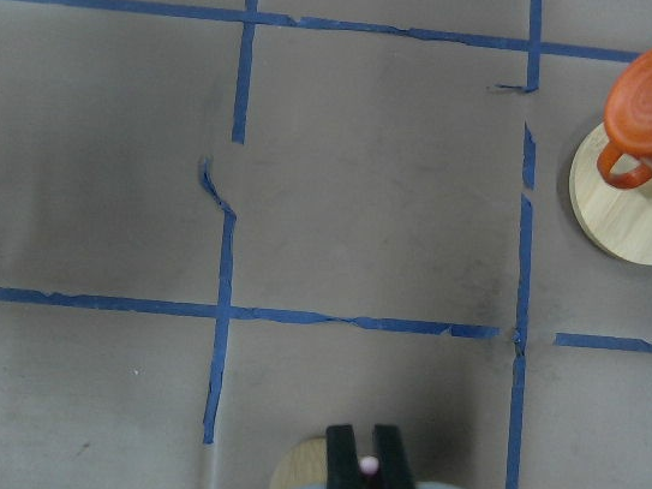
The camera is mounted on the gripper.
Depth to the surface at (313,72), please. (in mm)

Maybe 452 mm.

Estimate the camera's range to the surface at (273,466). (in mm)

It's about 423 mm away.

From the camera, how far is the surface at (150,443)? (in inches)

The camera is 17 in from the surface at (150,443).

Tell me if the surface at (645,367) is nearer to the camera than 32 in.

yes

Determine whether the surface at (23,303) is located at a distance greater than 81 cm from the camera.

no

